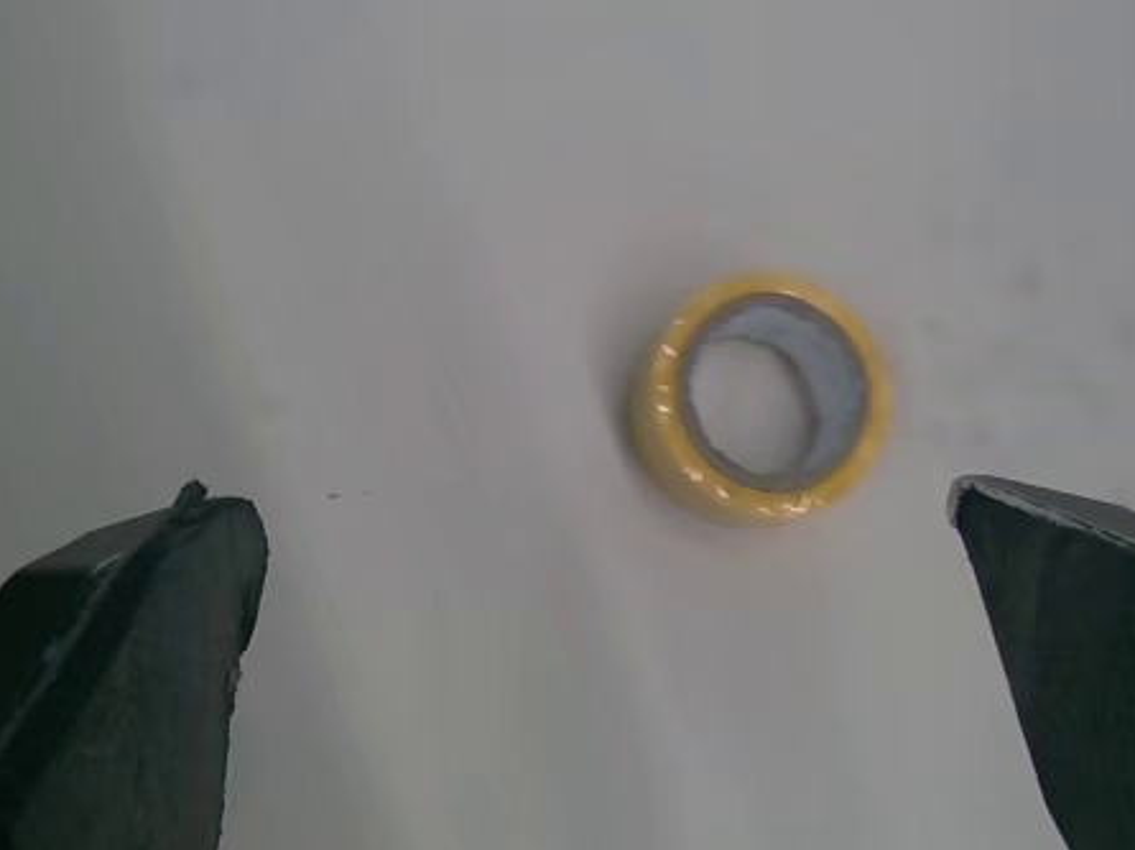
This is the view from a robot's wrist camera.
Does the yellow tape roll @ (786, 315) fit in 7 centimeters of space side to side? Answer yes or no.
yes
